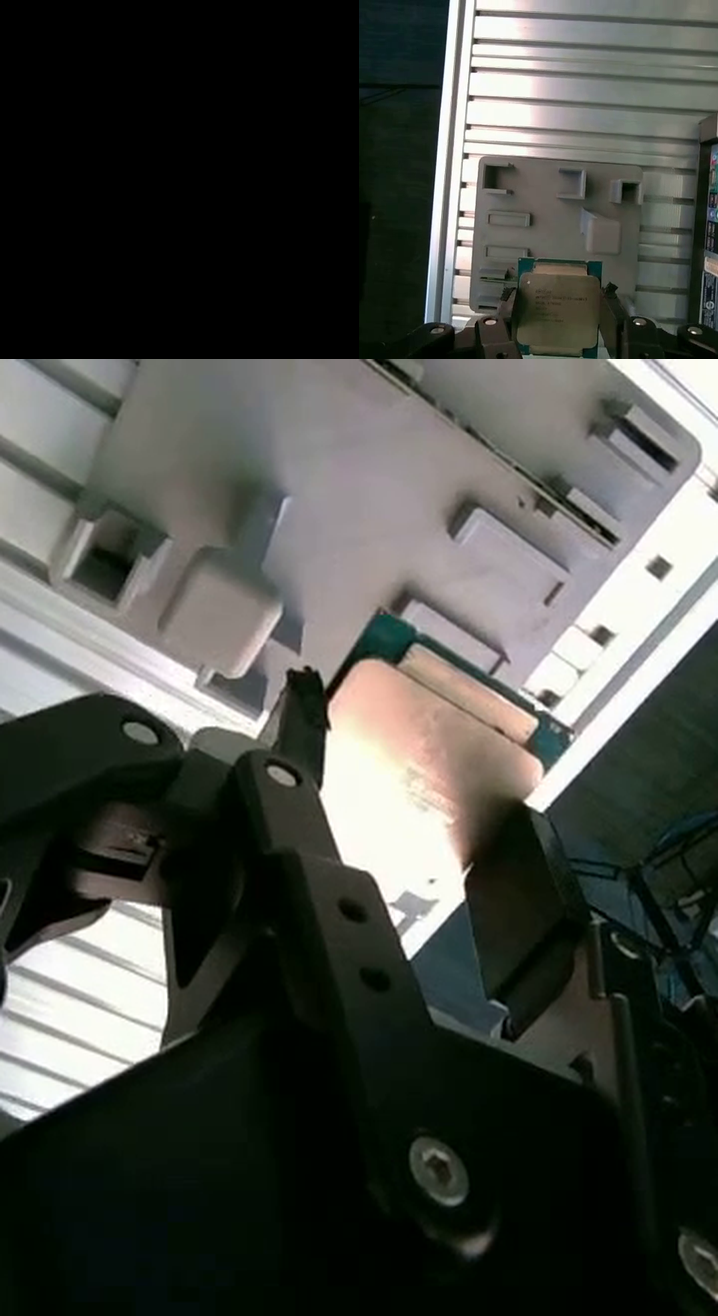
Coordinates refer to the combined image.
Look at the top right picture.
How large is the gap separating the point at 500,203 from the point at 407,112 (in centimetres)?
104.5

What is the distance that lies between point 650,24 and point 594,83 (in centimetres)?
10.9

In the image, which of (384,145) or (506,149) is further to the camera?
(384,145)

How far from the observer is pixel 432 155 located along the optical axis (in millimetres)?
1242

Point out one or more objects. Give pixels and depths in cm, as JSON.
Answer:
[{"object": "cpu", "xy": [556, 302], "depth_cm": 15.5}, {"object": "grey fixture plate", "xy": [548, 217], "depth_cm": 39.2}]

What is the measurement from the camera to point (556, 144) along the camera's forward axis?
1.315 ft

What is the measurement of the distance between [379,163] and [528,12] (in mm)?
1089

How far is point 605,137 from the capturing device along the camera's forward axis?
397 mm

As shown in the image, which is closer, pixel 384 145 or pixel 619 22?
pixel 619 22

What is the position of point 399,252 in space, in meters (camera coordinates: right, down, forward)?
(-0.585, 0.306, 1.235)

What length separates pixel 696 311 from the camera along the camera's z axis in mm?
366

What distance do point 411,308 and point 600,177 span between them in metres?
1.17

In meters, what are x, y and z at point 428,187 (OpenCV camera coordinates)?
(-0.460, 0.033, 1.238)

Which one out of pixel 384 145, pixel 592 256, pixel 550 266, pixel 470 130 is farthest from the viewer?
pixel 384 145

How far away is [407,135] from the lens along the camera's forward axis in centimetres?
125.3

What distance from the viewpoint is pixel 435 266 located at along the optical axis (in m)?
0.40

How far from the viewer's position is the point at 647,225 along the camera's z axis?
1.280 feet

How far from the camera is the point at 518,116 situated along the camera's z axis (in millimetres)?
405
